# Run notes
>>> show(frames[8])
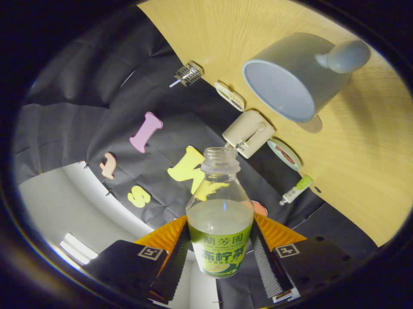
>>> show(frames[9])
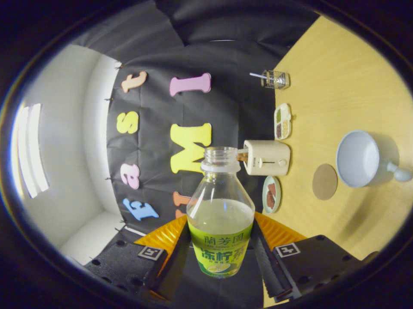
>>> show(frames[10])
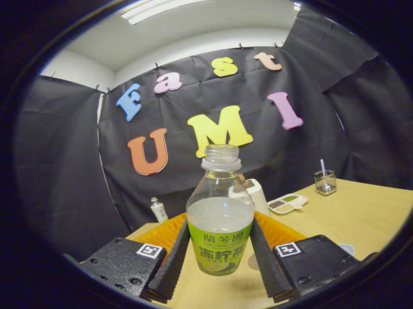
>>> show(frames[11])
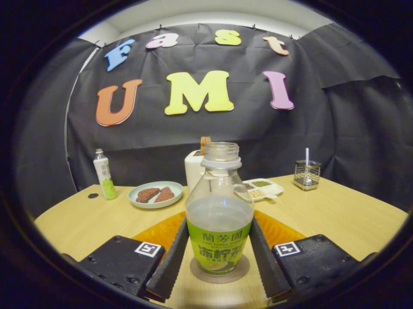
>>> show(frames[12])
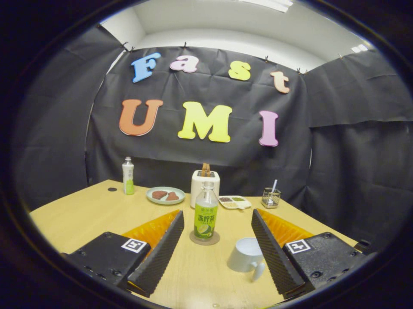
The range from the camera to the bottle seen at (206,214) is 32.0 cm.
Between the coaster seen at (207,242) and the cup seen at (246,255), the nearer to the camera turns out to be the cup.
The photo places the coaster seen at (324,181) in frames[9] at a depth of 25.2 cm.
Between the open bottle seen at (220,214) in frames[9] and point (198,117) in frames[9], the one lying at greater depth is point (198,117) in frames[9].
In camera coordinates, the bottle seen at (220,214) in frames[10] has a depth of 9.3 cm.
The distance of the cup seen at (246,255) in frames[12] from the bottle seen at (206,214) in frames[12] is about 16.1 cm.
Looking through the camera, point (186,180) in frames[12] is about 84.0 cm away.
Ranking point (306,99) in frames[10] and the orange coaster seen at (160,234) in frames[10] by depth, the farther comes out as point (306,99) in frames[10].
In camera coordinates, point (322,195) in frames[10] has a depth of 39.9 cm.
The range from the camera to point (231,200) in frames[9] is 9.9 cm.
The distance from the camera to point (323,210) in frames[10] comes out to 30.1 cm.
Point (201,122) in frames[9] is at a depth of 78.1 cm.
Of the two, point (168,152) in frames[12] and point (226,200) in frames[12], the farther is point (168,152) in frames[12].
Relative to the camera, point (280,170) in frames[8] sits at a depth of 73.0 cm.
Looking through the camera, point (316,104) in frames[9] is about 29.4 cm away.
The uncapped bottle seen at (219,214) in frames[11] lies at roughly 9.4 cm from the camera.
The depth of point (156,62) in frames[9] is 76.8 cm.
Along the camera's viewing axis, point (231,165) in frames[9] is 10.6 cm out.
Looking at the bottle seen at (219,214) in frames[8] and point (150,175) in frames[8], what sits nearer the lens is the bottle seen at (219,214) in frames[8].
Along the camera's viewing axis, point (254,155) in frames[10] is 71.3 cm out.
